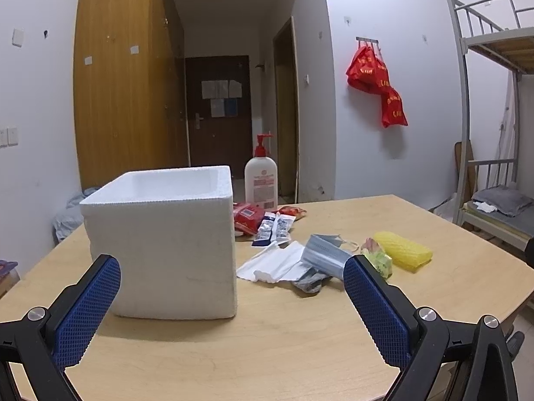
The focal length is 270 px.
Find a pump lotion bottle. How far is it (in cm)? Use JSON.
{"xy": [261, 181], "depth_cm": 63.1}
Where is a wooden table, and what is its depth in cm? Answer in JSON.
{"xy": [250, 358], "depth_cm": 23.5}
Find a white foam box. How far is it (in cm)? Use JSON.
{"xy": [166, 241], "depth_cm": 27.5}
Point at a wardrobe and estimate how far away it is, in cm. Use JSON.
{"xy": [125, 68], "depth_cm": 164.4}
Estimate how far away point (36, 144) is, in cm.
121.0
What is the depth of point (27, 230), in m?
1.088
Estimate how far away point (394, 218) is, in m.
0.572
